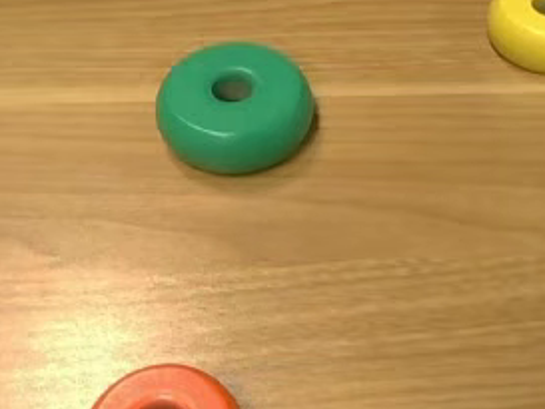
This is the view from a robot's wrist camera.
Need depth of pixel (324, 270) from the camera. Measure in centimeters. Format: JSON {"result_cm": 25.6}
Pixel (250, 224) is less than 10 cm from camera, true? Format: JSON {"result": false}
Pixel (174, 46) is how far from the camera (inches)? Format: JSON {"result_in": 13.0}
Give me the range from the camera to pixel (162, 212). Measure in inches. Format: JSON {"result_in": 10.7}
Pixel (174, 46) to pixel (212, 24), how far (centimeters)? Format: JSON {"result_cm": 2.1}
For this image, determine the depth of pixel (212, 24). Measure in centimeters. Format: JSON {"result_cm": 33.8}
